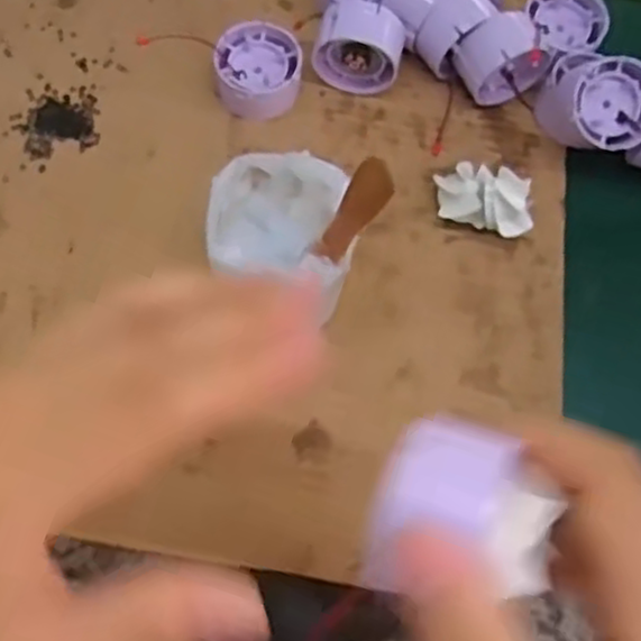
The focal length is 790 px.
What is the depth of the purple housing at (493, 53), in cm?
43.3
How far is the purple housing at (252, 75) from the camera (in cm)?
43.6
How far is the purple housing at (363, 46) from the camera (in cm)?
43.2
